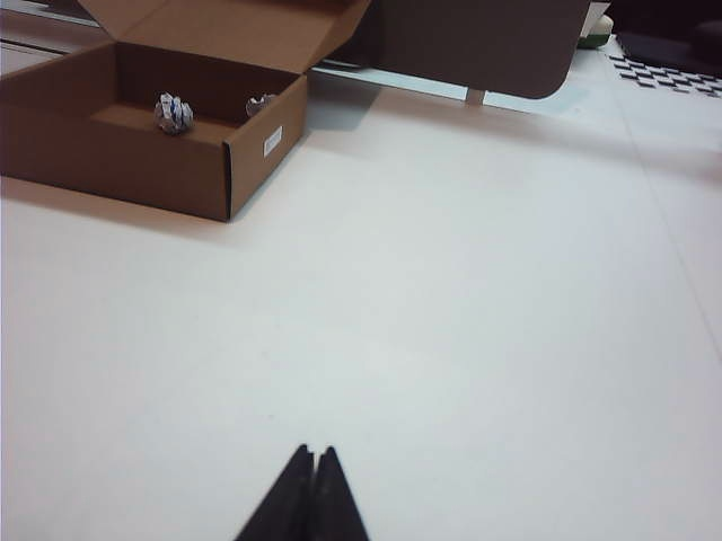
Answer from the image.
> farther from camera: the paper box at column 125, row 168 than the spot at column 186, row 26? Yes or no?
No
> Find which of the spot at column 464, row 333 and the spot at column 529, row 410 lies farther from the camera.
The spot at column 464, row 333
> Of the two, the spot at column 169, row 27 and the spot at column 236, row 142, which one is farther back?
The spot at column 169, row 27
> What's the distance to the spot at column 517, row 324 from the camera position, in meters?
About 0.333 m
